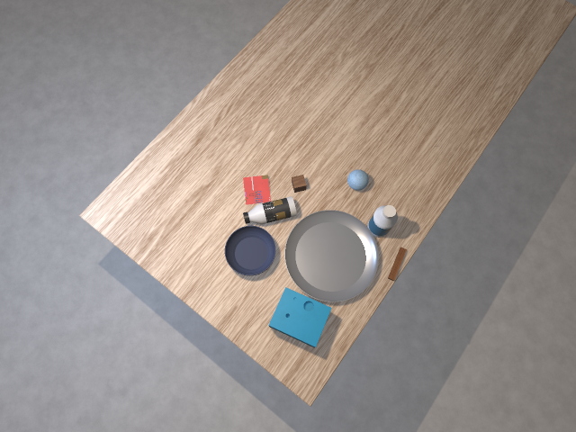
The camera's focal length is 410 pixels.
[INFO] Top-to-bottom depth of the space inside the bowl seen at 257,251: 3.3 cm
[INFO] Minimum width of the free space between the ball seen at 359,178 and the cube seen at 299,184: 11.3 cm
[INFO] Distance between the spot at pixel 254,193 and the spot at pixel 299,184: 12.6 cm
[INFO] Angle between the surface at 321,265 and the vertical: 90°
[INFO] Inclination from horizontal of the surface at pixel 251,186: 11°
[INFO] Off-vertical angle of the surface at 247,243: 89°
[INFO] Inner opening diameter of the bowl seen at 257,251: 12.6 cm
